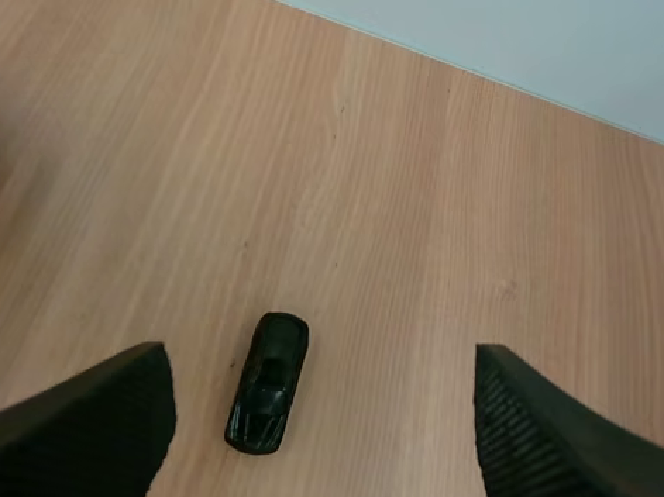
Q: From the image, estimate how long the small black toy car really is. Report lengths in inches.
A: 2.6 inches
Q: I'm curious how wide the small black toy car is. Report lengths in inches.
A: 1.0 inches
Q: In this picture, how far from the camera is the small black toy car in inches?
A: 10.3 inches
